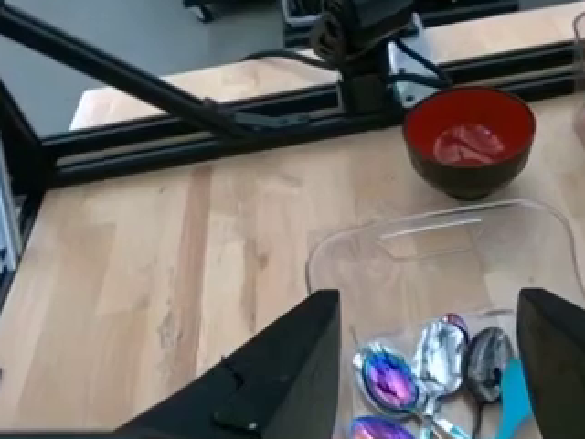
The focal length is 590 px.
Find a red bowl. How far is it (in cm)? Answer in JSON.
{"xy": [470, 125], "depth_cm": 55.1}
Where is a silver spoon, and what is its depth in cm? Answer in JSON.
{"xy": [490, 350], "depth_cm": 41.1}
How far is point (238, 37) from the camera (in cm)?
239.1
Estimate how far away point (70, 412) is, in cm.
44.1
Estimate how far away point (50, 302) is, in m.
0.520
